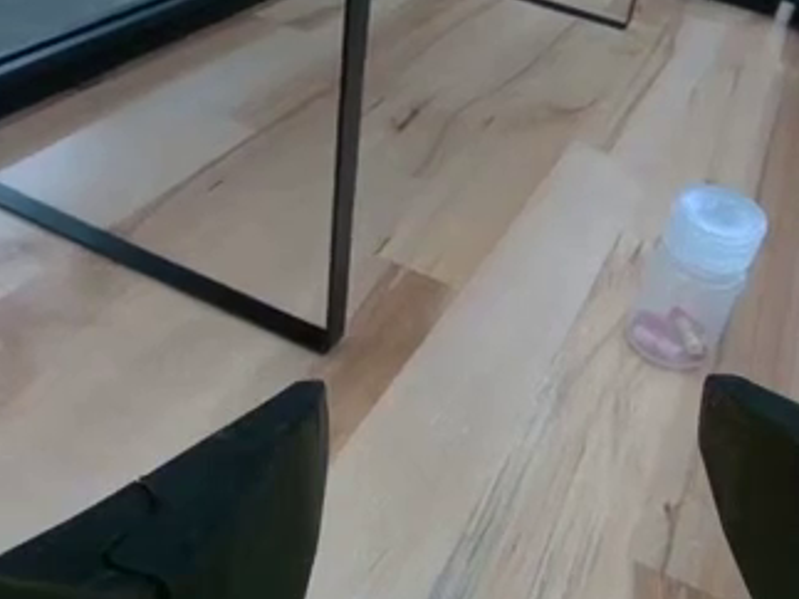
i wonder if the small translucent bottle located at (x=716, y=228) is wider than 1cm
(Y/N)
Y.

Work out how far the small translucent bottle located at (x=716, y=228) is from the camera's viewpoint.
It's about 0.266m away.

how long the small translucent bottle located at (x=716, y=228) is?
I'd put the small translucent bottle located at (x=716, y=228) at 0.068m.

